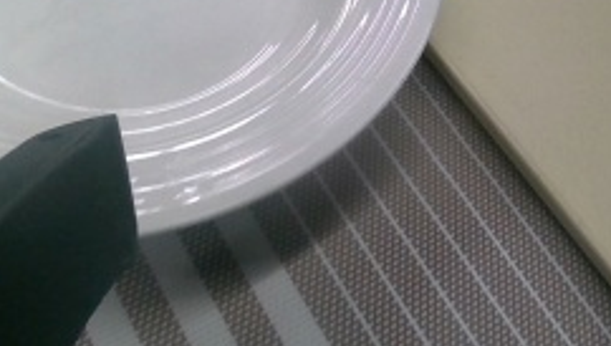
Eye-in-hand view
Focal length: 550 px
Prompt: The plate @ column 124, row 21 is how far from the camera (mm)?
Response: 200

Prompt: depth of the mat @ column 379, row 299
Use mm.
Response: 164

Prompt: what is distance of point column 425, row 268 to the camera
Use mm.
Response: 168

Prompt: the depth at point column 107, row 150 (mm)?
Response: 82

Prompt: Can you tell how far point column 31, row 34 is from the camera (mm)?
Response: 197

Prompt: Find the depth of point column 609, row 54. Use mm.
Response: 199

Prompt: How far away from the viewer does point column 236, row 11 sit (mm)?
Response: 202

